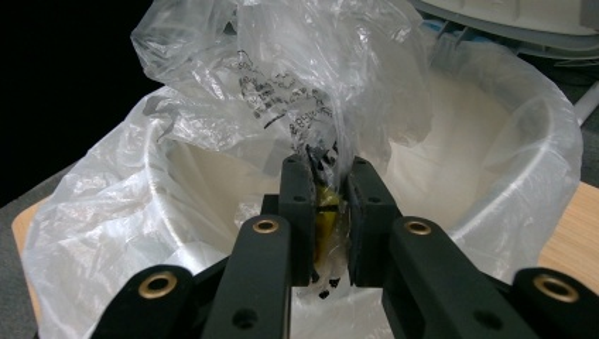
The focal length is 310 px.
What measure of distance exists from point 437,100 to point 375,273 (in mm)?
175

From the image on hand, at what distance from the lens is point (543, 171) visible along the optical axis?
12.9 cm

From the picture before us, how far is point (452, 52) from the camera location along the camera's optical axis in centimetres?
19.5

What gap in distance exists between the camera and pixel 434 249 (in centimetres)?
6.5

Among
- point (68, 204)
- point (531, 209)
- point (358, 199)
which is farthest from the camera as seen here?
point (68, 204)

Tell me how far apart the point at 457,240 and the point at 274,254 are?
0.079 metres

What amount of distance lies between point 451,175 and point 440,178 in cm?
1.1

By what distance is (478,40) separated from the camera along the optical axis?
185 millimetres

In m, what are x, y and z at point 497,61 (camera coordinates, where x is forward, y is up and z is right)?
(0.177, 0.063, 0.116)

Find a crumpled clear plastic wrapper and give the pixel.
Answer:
(283,78)

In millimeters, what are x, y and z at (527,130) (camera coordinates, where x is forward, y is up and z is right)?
(152, 19, 114)

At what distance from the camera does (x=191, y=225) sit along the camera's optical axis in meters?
0.140

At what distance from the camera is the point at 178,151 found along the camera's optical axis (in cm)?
19.1

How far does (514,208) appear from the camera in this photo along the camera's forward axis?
120 mm

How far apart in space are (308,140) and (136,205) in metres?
0.101

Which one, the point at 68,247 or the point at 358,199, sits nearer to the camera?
the point at 358,199

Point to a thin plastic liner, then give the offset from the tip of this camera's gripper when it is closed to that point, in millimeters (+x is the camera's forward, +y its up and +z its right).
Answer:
(91, 233), offset (23, -22, -101)

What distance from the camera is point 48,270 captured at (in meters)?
0.118

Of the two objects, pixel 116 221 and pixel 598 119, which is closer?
pixel 116 221
